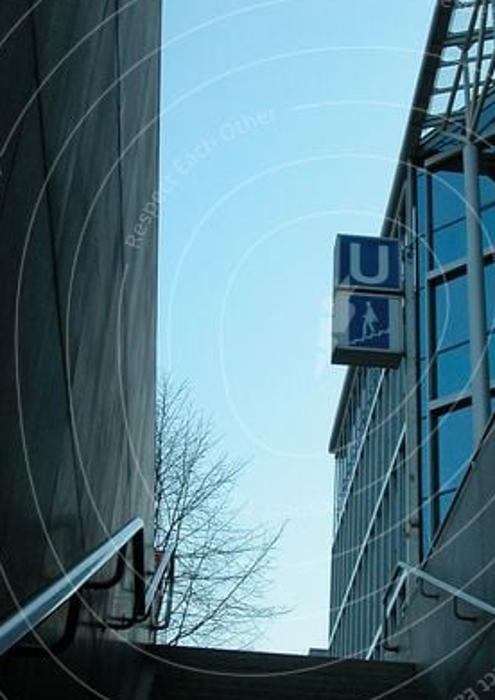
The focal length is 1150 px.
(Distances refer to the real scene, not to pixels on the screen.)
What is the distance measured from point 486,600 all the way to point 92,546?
9.56ft

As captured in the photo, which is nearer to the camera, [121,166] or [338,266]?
[121,166]

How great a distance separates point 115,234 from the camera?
234 inches

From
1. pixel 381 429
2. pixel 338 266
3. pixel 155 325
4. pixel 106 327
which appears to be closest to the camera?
pixel 106 327

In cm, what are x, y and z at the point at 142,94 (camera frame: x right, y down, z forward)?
(-59, -144, 656)

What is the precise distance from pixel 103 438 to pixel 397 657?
485 cm

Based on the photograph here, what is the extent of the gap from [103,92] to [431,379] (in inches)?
513

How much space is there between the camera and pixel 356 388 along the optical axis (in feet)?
92.3

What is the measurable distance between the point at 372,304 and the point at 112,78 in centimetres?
1099

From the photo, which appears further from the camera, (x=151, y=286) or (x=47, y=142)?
(x=151, y=286)

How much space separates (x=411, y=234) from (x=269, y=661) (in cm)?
1274

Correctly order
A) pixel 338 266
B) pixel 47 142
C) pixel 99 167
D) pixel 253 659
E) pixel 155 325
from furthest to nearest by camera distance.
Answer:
pixel 338 266, pixel 155 325, pixel 253 659, pixel 99 167, pixel 47 142

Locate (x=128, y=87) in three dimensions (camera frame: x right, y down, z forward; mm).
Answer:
(-590, -1309, 5811)

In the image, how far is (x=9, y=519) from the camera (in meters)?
3.46

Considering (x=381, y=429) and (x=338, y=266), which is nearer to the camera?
(x=338, y=266)

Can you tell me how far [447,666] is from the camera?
7.52 m

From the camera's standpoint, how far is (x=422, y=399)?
17.4 metres

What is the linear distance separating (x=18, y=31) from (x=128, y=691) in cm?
436

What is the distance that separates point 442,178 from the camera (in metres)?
19.2

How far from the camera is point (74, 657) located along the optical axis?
15.8ft

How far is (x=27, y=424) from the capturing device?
3.67m

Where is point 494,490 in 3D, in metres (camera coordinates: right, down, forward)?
(1.60, 0.91, 7.31)

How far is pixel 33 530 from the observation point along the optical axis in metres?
3.85
